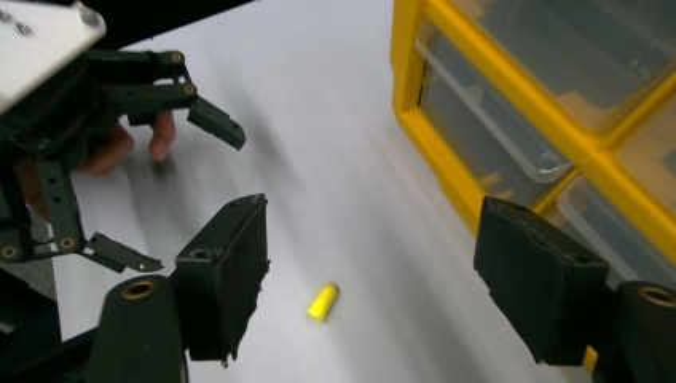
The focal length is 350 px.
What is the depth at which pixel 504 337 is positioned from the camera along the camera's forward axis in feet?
0.716

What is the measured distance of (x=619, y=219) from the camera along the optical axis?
0.457 feet

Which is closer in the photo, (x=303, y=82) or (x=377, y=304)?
(x=377, y=304)

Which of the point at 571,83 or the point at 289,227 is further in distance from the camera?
the point at 289,227

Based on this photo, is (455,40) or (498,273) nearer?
(498,273)

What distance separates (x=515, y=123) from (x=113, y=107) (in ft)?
0.728

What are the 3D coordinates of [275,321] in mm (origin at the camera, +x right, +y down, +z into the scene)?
(-42, 87, 232)

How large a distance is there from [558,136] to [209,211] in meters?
0.237

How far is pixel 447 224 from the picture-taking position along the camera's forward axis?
256 mm

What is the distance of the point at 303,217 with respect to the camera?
0.267m

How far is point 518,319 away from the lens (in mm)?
82

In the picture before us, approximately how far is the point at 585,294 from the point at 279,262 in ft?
0.680

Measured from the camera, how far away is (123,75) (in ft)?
0.701

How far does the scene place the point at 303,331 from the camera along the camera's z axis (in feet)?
0.749

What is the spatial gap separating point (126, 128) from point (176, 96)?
0.134 metres

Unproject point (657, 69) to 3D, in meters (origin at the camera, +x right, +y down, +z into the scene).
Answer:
(0.102, -0.039, 0.110)

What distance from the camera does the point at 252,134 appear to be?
306mm

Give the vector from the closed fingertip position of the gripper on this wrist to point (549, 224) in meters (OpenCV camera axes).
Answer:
(0.042, 0.001, -0.029)

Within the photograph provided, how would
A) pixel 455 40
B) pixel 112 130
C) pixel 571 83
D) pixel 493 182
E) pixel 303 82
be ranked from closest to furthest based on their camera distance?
1. pixel 571 83
2. pixel 455 40
3. pixel 493 182
4. pixel 112 130
5. pixel 303 82

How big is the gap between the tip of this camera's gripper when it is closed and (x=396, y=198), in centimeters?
16.0

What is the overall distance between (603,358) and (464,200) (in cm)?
17.7

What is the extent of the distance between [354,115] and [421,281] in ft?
0.504

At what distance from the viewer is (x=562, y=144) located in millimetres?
151

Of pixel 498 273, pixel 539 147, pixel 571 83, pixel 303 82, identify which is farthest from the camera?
pixel 303 82

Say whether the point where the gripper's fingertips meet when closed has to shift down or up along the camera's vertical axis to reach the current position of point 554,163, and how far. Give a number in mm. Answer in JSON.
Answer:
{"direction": "up", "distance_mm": 19}

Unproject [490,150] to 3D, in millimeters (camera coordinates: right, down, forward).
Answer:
(92, -24, 208)

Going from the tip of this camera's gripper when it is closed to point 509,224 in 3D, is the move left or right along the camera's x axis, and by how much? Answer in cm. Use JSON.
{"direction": "right", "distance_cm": 3.4}
